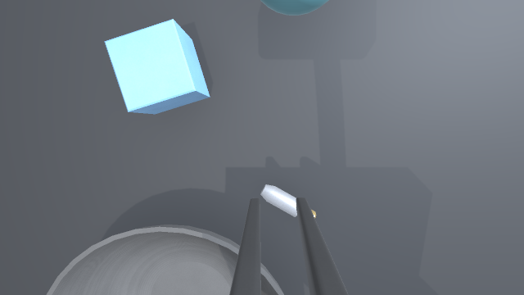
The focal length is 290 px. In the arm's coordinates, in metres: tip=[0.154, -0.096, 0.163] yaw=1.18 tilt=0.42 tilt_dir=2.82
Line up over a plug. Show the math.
Plug: at (281, 199)
Where the gripper would land: (275, 177)
Gap right in the image: about 0.004 m
Gap up in the image: about -0.016 m
Image right, in the arm's axes = (cos(yaw), sin(yaw)) = (cos(1.18), sin(1.18)) = (0.381, 0.925)
Image up, in the arm's axes = (-sin(yaw), cos(yaw)) = (-0.925, 0.381)
Move = gap right * image right + gap up * image up = 0.004 * (0.381, 0.925) + (-0.016) * (-0.925, 0.381) = (0.016, -0.002) m
New position = tip + move = (0.154, -0.096) + (0.016, -0.002) = (0.170, -0.098) m
Distance to move = sqrt(0.016^2 + (-0.002)^2) = 0.016 m
Lined up before moving (within 0.02 m)? 0.016 < 0.02, so yes
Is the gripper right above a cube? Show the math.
Cube: at (157, 68)
Where the gripper would land: (275, 177)
Gap right in the image: about -0.075 m
Gap up in the image: about 0.079 m
Image right, in the arm's axes = (cos(yaw), sin(yaw)) = (cos(1.18), sin(1.18)) = (0.381, 0.925)
Image up, in the arm's axes = (-sin(yaw), cos(yaw)) = (-0.925, 0.381)
Move = gap right * image right + gap up * image up = -0.075 * (0.381, 0.925) + 0.079 * (-0.925, 0.381) = (-0.102, -0.039) m
New position = tip + move = (0.154, -0.096) + (-0.102, -0.039) = (0.052, -0.135) m
Distance to move = sqrt((-0.102)^2 + (-0.039)^2) = 0.109 m
Lined up (within 0.02 m)? 0.109 >= 0.02, so no
